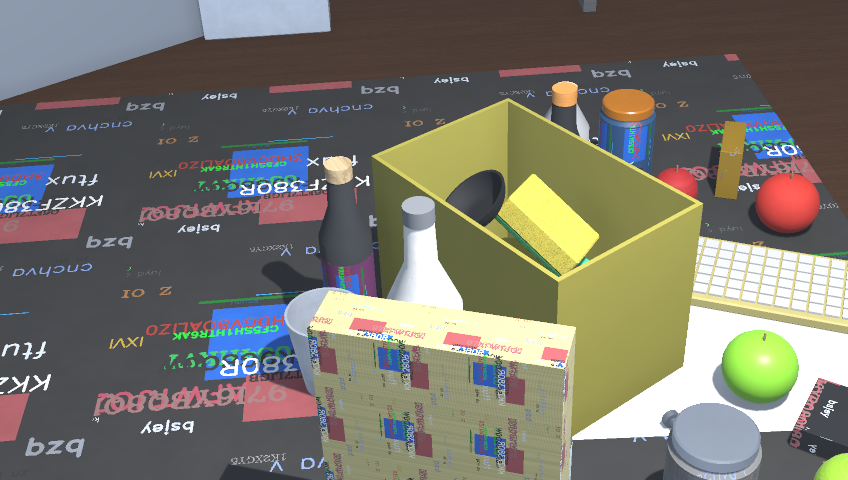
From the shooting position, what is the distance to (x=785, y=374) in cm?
117.8

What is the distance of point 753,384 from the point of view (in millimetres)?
1181

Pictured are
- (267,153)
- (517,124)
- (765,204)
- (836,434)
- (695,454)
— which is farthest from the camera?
(267,153)

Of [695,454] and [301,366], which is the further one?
[301,366]

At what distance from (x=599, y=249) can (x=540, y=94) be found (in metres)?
0.56

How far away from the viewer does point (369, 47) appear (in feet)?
11.06

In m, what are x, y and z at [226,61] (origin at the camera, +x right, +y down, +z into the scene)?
(-0.582, -0.526, 3.334)

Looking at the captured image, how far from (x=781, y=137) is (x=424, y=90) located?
0.56 meters

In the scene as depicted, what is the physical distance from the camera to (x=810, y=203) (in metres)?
1.43

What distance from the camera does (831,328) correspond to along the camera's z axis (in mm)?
1308

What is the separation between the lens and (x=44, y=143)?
174.5 centimetres

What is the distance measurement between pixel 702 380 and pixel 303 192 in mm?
633

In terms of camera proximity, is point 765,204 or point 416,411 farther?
point 765,204

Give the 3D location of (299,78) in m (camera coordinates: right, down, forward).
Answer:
(-0.355, -0.461, 3.226)

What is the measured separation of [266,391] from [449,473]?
0.37 meters

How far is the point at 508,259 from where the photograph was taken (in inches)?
43.49

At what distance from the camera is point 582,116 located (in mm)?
1445
